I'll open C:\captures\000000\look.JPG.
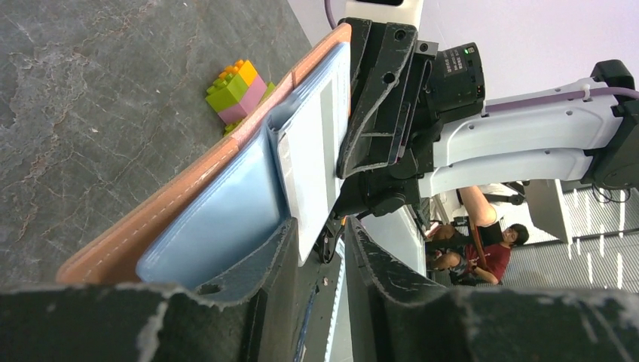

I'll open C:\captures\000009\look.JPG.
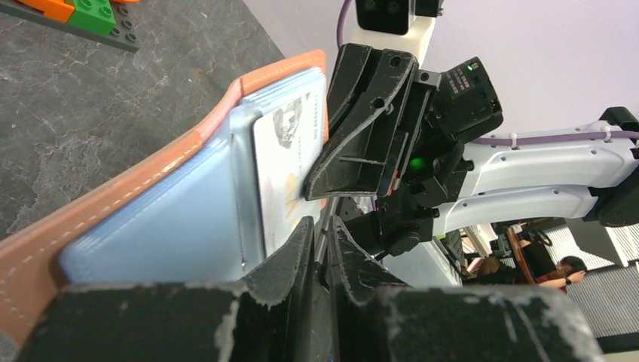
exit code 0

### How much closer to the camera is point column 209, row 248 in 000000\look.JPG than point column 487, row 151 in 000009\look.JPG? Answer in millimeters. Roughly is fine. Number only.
248

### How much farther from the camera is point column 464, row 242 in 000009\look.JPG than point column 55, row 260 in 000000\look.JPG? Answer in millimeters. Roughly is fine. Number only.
1084

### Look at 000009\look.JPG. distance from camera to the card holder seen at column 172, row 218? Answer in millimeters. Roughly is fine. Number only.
95

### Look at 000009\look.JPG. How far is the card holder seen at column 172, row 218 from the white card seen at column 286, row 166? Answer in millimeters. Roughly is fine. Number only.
65

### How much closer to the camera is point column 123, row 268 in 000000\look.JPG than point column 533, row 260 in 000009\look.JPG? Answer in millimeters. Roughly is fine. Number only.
2877

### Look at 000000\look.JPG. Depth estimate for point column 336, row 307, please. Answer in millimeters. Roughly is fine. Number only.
454

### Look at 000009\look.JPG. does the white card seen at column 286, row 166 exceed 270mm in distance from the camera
no

